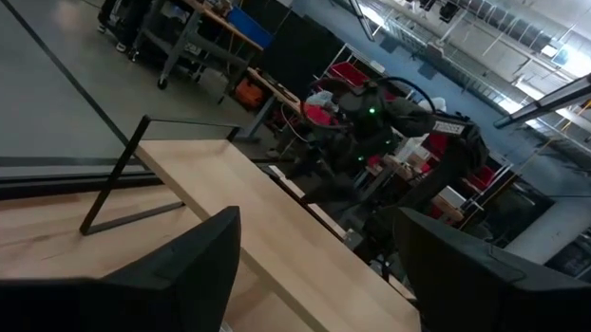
- Find the depth of the spot at pixel (329, 14). A rough figure will do.
- 4.4 meters
- Find the depth of the spot at pixel (22, 173). A rough figure will do.
- 1.5 meters
- Find the depth of the spot at pixel (55, 29). A rough figure will do.
- 3.1 meters
- Find the depth of the spot at pixel (170, 109). A rough figure will do.
- 3.2 meters
- Find the depth of the spot at pixel (565, 153). A rough figure will do.
- 3.5 meters
- Find the depth of the spot at pixel (103, 66). A rough figure will do.
- 3.1 meters
- Report the depth value at the spot at pixel (77, 145). A rough figure will do.
- 1.9 meters
- Now find how far the spot at pixel (565, 153) is from the spot at pixel (22, 173). A rough figure will do.
- 4.9 meters
